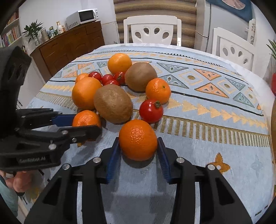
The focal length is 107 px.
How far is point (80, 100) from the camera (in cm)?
15.0
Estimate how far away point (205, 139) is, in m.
0.13
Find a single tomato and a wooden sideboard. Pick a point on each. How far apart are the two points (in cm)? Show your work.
Single tomato: at (151, 110), depth ≈ 13.6 cm
Wooden sideboard: at (69, 44), depth ≈ 88.9 cm
Gap across the image ≈ 120.2 cm
Depth gap = 88.9 − 13.6 = 75.3 cm
Straight-line distance = √(gap across the image² + depth gap²) = √(120.2² + 75.3²) = 141.8 cm
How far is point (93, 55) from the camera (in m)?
0.37
